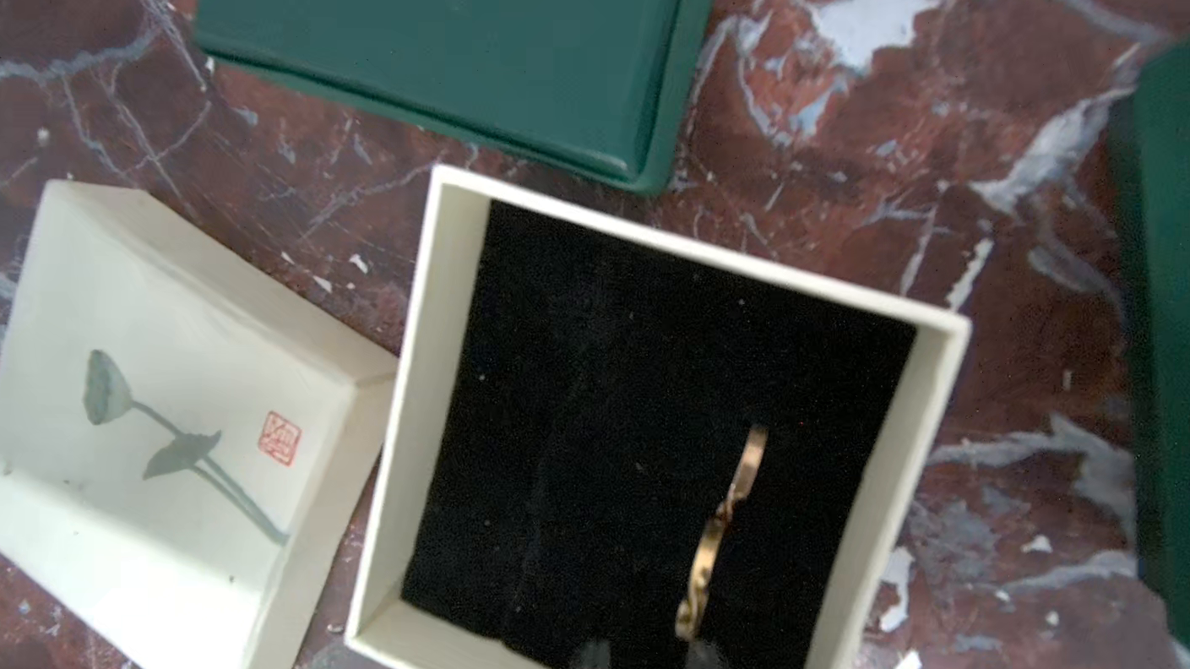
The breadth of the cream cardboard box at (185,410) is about 9 centimeters.
